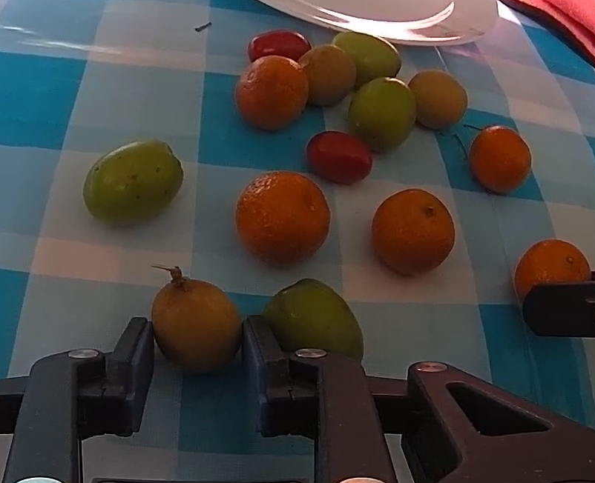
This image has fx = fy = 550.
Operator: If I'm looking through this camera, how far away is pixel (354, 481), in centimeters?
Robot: 6.8 centimetres
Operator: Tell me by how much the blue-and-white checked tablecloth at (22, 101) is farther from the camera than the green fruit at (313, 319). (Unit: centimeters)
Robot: 5.0 centimetres
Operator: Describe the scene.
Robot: Small orange, green, brown and red fruits are scattered on a blue-and-white checked tablecloth. A dark gripper reaches in from the bottom, with its jaws around a brownish fruit. Part of a white plate and a reddish cloth show at the top.
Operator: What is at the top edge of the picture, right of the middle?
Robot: It is a white plate, only partly in view.
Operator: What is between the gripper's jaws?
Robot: A brownish round fruit with a stem.
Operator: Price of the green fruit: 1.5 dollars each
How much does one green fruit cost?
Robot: 1.5 dollars
